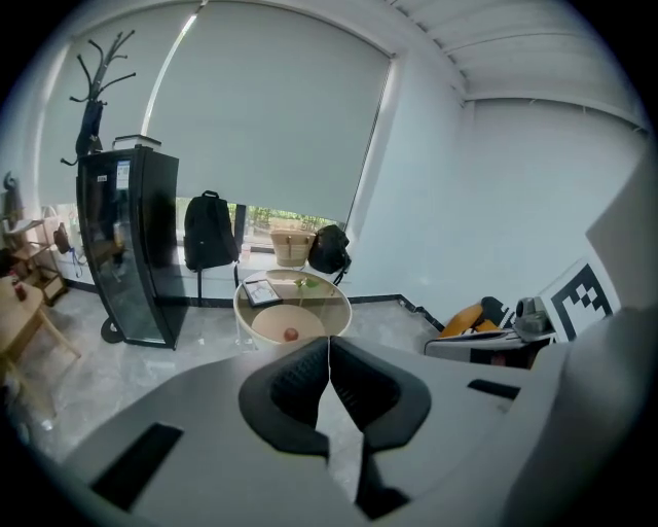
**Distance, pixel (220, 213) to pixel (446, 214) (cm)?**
approx 226.1cm

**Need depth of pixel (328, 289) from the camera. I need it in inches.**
40.3in.

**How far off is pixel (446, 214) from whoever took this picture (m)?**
Depth: 1.575m.

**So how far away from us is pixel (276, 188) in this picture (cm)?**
I'd say 114.3cm.

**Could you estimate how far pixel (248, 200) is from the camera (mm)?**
Close to 1097mm.

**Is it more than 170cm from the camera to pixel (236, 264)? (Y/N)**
N

